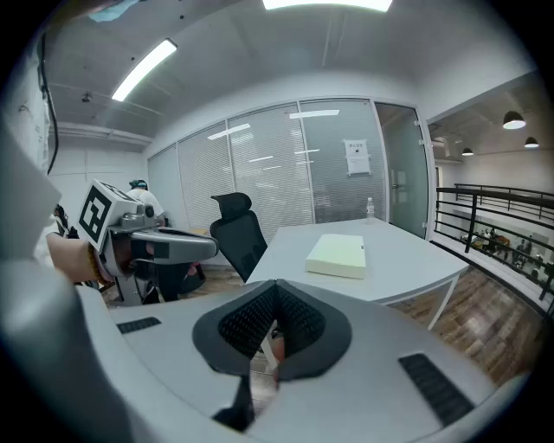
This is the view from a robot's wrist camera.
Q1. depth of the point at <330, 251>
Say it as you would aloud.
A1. Fifty-seven centimetres.

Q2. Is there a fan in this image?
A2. No.

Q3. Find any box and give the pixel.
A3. <338, 255>

